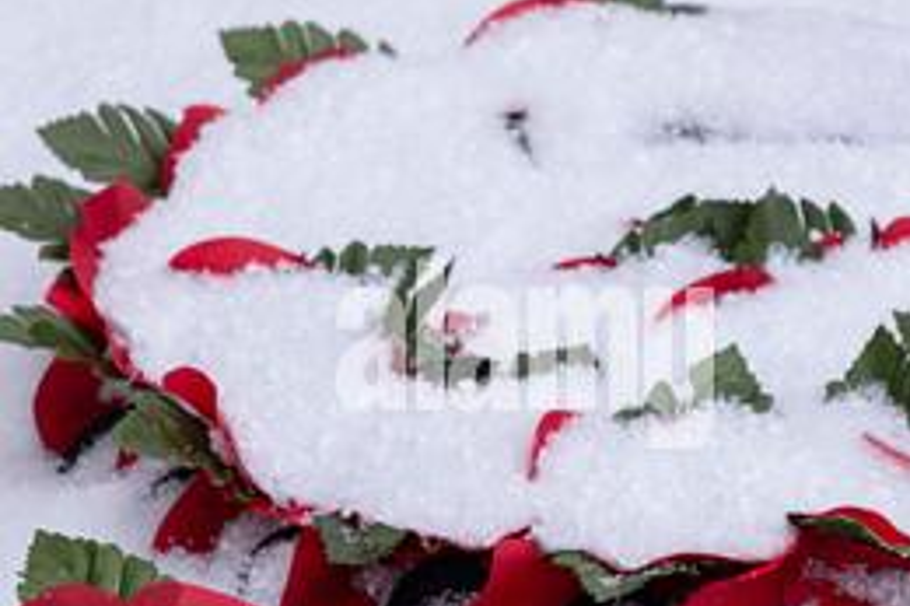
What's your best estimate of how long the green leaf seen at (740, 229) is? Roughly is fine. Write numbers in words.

Forty-nine millimetres

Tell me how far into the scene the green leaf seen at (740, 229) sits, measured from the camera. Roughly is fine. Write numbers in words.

Nine hundred eleven millimetres

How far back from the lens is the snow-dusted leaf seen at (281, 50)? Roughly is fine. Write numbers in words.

Nine hundred seventy millimetres

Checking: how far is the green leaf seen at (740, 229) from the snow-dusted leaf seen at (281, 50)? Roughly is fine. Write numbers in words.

One hundred twenty-three millimetres

